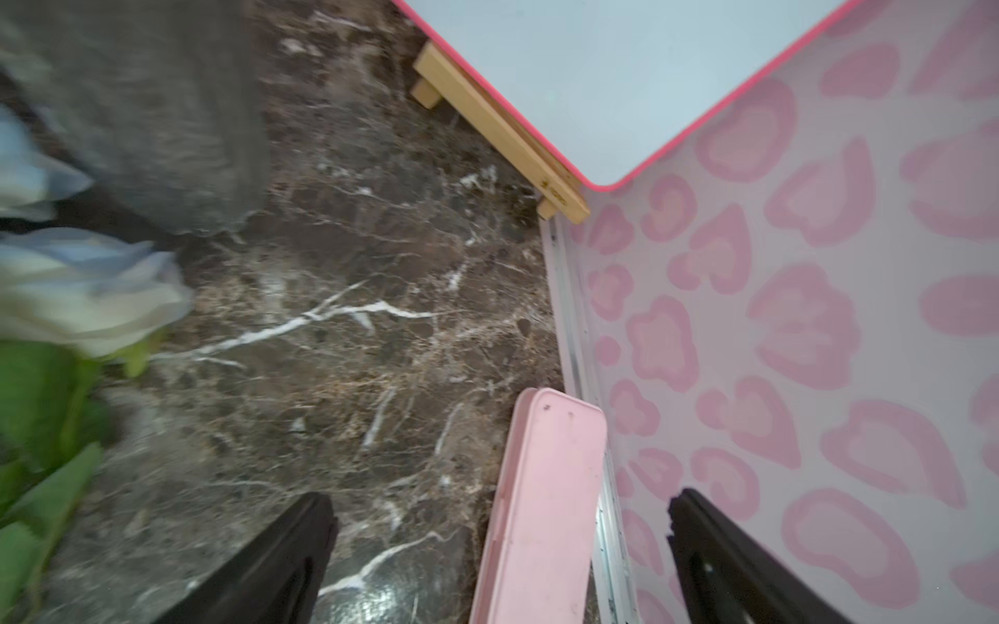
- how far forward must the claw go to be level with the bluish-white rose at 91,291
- Approx. 7.5cm.
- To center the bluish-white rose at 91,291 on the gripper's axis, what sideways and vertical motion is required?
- It's 17.6cm left and 2.8cm up.
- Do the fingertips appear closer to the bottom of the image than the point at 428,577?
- No.
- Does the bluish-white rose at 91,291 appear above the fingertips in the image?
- Yes.
